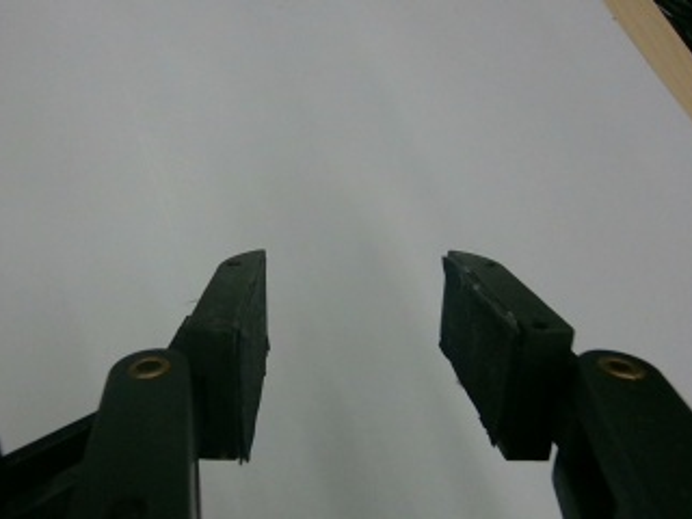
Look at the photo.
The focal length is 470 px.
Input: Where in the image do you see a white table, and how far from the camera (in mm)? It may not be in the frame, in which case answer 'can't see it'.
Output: (187,130), 239 mm
